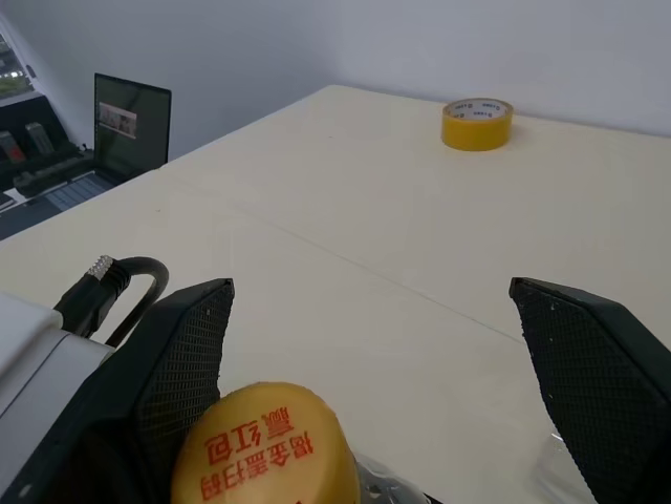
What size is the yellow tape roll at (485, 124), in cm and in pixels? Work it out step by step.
True size ~ 8.0 cm
Opposite edges: (442, 124), (511, 124)
Size in the image = 511 - 442 = 69 px
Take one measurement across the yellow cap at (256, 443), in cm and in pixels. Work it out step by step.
True size ~ 2.6 cm
Opposite edges: (185, 443), (346, 443)
Size in the image = 346 - 185 = 161 px
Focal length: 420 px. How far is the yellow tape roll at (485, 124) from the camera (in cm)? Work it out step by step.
Distance = focal length * true size / size in the image = 420 * 8.0 / 69 = 48.7 cm
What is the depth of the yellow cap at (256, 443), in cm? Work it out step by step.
Distance = focal length * true size / size in the image = 420 * 2.6 / 161 = 6.8 cm
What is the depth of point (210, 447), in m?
0.068
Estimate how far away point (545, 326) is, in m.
0.087
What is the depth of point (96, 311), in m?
0.157
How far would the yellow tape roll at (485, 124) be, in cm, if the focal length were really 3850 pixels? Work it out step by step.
Distance = focal length * true size / size in the image = 3850 * 8.0 / 69 = 446.4 cm
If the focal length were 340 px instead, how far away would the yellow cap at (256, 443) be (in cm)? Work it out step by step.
Distance = focal length * true size / size in the image = 340 * 2.6 / 161 = 5.5 cm
